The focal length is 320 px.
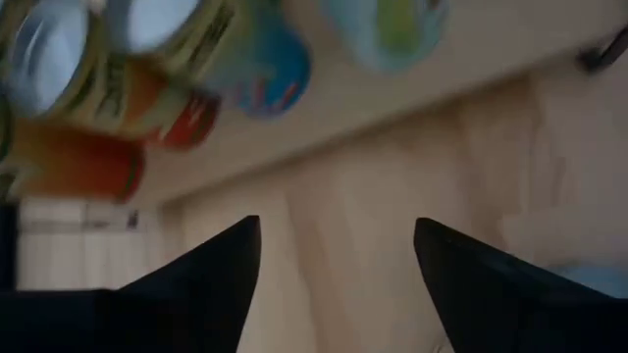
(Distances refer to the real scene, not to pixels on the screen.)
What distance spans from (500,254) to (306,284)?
0.590ft

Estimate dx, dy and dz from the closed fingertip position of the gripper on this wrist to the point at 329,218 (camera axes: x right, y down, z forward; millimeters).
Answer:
(0, 10, 131)

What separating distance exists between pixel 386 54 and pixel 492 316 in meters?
0.156

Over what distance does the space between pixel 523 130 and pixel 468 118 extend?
33 millimetres

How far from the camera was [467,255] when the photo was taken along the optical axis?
0.078m

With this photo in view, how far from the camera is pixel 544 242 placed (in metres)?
0.187

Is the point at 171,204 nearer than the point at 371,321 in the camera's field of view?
No

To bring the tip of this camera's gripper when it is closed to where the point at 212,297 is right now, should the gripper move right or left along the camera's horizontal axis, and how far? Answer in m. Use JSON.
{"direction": "left", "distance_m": 0.032}

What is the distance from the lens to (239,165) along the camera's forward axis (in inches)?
8.85

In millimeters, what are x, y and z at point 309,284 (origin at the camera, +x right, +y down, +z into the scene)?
(-5, 79, 238)

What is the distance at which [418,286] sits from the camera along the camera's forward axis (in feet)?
0.686

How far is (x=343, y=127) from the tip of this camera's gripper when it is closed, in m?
0.103

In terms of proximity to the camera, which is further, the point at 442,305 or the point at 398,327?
the point at 398,327

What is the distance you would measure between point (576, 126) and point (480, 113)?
0.175 feet

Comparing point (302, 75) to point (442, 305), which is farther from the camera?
point (302, 75)

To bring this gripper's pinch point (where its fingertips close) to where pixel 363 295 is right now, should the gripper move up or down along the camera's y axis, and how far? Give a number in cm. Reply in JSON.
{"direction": "down", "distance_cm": 6.2}

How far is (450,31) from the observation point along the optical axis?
0.597 feet

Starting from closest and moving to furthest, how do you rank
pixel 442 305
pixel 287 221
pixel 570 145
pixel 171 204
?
1. pixel 442 305
2. pixel 570 145
3. pixel 287 221
4. pixel 171 204

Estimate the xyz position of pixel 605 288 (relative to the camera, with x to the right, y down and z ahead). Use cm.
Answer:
(14.1, 5.3, 15.3)

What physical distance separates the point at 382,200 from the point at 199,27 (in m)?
0.156

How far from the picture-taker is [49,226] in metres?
0.368

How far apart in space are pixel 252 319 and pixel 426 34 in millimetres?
235

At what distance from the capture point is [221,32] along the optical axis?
14.4 centimetres

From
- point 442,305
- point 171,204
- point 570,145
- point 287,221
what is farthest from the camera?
point 171,204

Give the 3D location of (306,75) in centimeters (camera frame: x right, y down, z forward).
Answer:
(-0.6, -6.9, 20.9)

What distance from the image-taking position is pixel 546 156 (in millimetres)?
193

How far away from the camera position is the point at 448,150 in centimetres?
21.5
